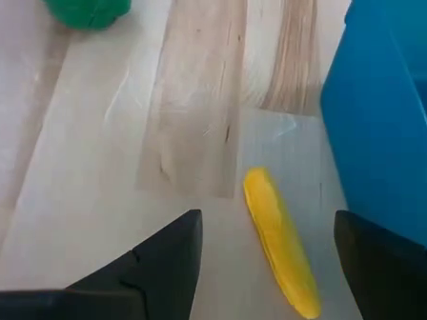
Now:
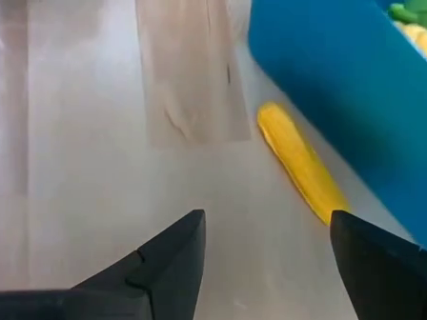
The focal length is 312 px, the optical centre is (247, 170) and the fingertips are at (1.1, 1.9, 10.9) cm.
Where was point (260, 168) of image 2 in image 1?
[237, 229]
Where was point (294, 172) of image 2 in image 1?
[268, 247]
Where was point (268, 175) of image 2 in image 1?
[244, 240]
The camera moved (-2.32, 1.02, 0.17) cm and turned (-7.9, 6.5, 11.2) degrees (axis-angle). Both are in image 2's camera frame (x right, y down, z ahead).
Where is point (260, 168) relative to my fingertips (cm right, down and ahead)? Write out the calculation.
In image 1: (237, 229)
Lens distortion: small
Without the rotation = (237, 229) rotated by (7.9, -6.5, -11.2) degrees = (209, 190)
Shift in x = 209 - 260 = -51 px
Pixels from centre = 209 - 247 = -38 px
Depth = (focal length * move right - pixels from centre * move ahead) / shift = (312 * (-2.32) - (-38) * 0.17) / (-51) = (-723.84 - (-6.46)) / (-51) = -717.38 / (-51) = 14.1 cm
Right of the camera = (x - centre x) * depth / focal length = (260 - 247) * 14.1 / 312 = 0.6 cm
Down from the camera = (y - centre y) * depth / focal length = (168 - 170) * 14.1 / 312 = -0.1 cm
Offset = (right, down, depth) - fingertips = (0.6, -0.1, 14.1) - (1.1, 1.9, 10.9) = (-0.5, -2.0, 3.2) cm
Would the fingertips close on that exact spot? no
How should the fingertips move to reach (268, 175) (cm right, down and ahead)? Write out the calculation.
In image 1: (244, 240)
Lens distortion: small
Without the rotation = (244, 240) rotated by (7.9, -6.5, -11.2) degrees = (218, 199)
Shift in x = 218 - 268 = -50 px
Pixels from centre = 218 - 247 = -29 px
Depth = (focal length * move right - pixels from centre * move ahead) / shift = (312 * (-2.32) - (-29) * 0.17) / (-50) = (-723.84 - (-4.93)) / (-50) = -718.91 / (-50) = 14.4 cm
Right of the camera = (x - centre x) * depth / focal length = (268 - 247) * 14.4 / 312 = 1.0 cm
Down from the camera = (y - centre y) * depth / focal length = (175 - 170) * 14.4 / 312 = 0.2 cm
Offset = (right, down, depth) - fingertips = (1.0, 0.2, 14.4) - (1.1, 1.9, 10.9) = (-0.1, -1.7, 3.5) cm
Would the fingertips close on that exact spot? no
